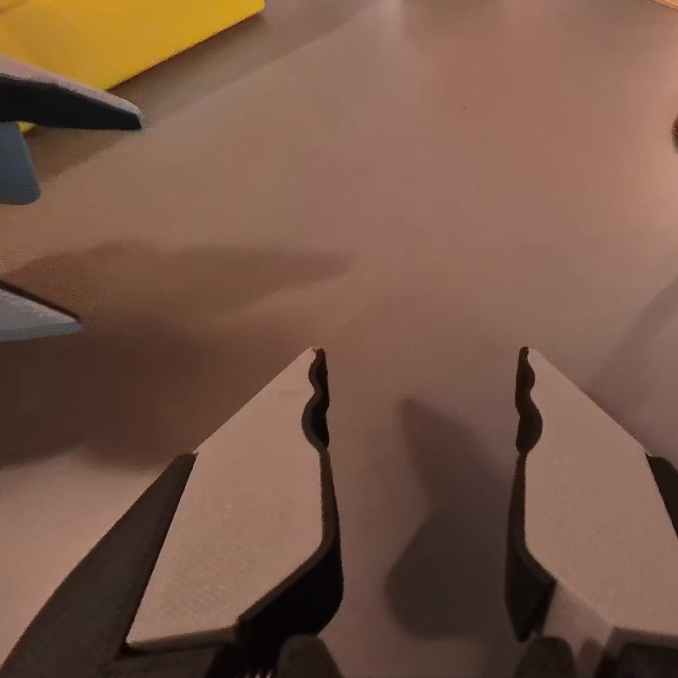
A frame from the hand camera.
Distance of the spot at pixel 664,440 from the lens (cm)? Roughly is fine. 14 cm
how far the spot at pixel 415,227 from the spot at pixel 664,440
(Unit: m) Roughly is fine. 0.14 m
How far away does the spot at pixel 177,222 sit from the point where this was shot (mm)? 264 mm
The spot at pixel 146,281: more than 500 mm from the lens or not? no
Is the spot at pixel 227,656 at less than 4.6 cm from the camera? no
